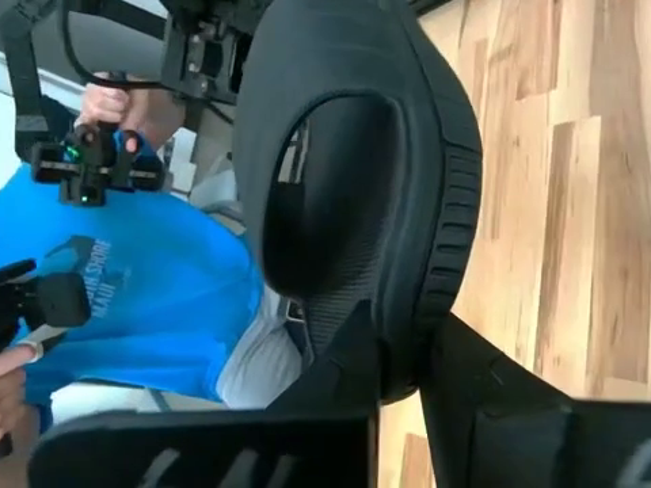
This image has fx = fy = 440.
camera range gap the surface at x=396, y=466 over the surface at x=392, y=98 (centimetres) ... 37
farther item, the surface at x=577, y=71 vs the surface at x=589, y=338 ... surface at x=577, y=71
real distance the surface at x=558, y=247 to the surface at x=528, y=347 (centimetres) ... 9
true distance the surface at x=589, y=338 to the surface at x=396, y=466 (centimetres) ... 24
